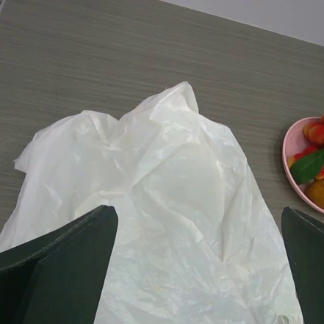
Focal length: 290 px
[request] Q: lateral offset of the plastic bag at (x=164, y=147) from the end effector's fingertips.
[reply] 1.4 inches left
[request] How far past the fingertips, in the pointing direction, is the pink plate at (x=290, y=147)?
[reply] 11.4 inches
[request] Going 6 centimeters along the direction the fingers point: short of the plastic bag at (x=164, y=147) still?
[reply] Yes
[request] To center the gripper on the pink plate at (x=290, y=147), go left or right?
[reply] Right
